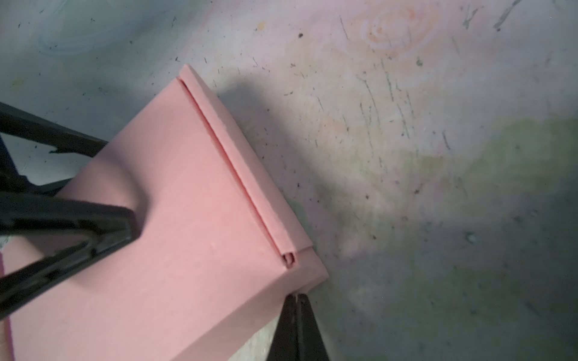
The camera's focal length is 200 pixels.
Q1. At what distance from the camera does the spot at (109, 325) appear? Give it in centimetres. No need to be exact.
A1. Around 9 cm.

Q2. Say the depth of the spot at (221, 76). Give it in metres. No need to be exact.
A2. Around 0.15 m.

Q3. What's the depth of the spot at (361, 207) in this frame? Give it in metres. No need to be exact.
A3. Around 0.11 m.

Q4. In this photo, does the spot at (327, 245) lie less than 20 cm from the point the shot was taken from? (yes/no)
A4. Yes.

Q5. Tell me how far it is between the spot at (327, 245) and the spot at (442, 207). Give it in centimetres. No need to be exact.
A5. Around 6 cm.

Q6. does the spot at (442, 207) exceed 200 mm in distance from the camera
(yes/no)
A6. No.

